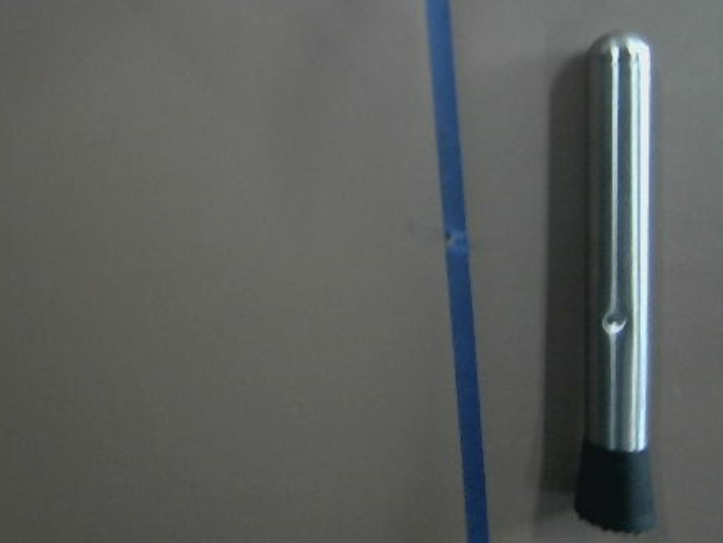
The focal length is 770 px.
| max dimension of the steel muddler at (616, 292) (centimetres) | 21 |
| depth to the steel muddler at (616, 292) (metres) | 0.32 |
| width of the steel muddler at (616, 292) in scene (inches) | 1 |
